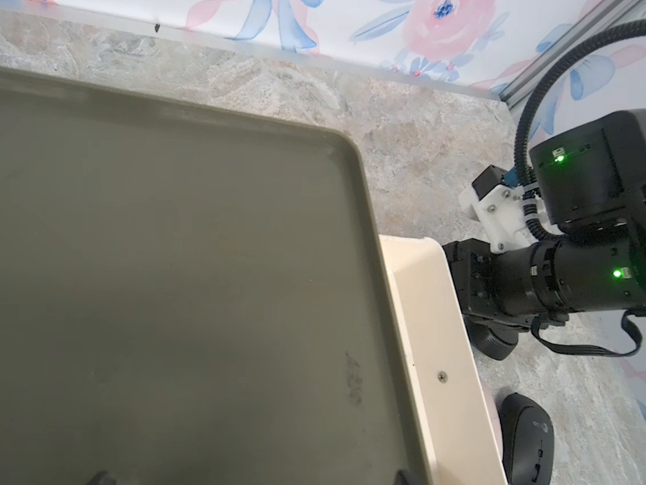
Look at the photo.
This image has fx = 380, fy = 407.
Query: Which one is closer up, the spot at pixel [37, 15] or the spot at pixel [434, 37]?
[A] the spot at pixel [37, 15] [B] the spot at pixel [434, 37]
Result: A
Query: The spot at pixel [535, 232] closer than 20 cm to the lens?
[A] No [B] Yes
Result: A
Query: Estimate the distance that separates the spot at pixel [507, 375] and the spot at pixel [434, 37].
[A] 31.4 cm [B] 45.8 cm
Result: B
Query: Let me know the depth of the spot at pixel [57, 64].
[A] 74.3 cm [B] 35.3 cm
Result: B
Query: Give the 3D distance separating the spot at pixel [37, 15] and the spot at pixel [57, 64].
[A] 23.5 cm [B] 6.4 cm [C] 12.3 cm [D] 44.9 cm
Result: B
